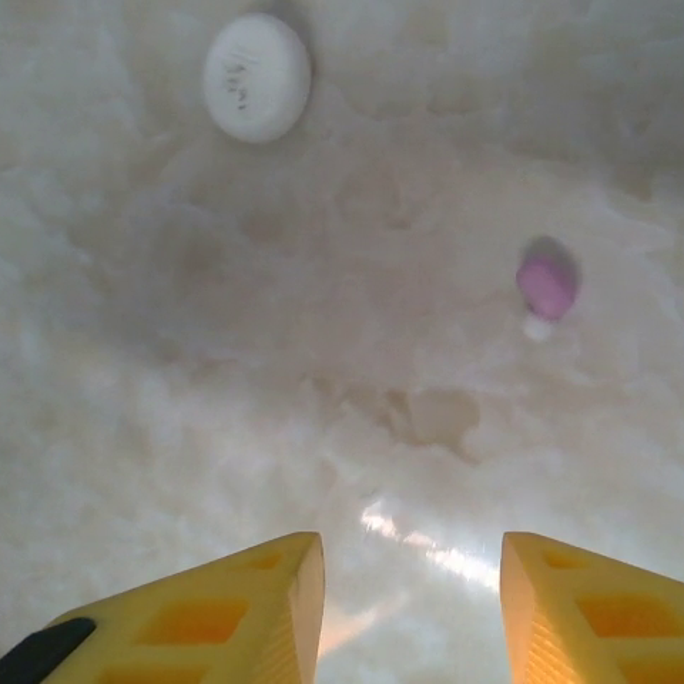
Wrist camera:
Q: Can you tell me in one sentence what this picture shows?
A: Two yellow gripper fingers reach over a pale marbled surface with a round white object and a small pinkish-purple object lying on it.
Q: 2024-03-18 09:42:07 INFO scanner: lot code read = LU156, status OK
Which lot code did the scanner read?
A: The scanner read lot code LU156.
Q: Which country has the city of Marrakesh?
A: Morocco
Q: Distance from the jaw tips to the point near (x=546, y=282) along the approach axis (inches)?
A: ~4.1 inches
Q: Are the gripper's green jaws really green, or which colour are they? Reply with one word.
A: Yellow
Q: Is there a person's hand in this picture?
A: No, there is no hand in view.
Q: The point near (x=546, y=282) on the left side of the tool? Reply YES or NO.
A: NO
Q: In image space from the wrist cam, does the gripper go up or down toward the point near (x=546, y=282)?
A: Up
